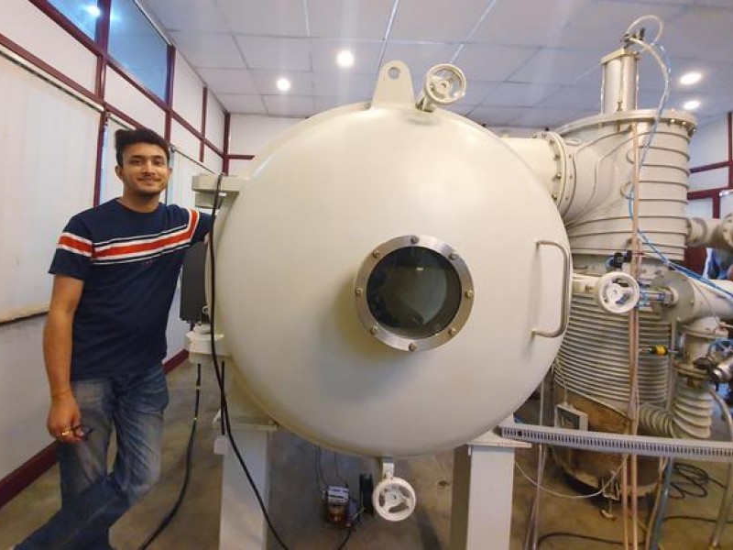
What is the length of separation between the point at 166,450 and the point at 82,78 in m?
1.96

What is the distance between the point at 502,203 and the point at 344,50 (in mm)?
2600

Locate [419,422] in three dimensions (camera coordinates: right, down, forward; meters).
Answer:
(0.10, 0.28, 0.69)

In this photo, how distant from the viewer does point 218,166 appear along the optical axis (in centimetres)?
399

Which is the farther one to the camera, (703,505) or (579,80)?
(579,80)

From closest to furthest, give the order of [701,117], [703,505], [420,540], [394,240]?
1. [394,240]
2. [420,540]
3. [703,505]
4. [701,117]

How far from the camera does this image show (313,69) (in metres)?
3.01

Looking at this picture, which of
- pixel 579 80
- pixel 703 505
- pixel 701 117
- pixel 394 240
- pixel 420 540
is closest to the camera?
pixel 394 240

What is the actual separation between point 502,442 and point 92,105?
2.34 m

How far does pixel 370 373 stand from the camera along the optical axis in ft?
2.15

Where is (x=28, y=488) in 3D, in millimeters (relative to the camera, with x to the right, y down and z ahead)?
(-1469, 926, 1527)

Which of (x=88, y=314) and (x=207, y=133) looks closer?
(x=88, y=314)

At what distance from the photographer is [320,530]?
1438 millimetres

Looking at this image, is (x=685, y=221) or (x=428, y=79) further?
(x=685, y=221)

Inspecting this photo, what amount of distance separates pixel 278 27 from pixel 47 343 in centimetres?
241

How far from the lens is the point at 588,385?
5.14ft

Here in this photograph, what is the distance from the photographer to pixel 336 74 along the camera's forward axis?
3.11 metres

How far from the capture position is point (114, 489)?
106 cm

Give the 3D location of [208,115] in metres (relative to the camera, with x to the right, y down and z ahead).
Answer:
(-1.57, -1.57, 3.56)

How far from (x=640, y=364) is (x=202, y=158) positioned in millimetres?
3650

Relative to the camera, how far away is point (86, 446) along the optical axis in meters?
0.99

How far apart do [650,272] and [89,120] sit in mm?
2657

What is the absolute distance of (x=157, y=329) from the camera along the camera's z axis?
3.54ft
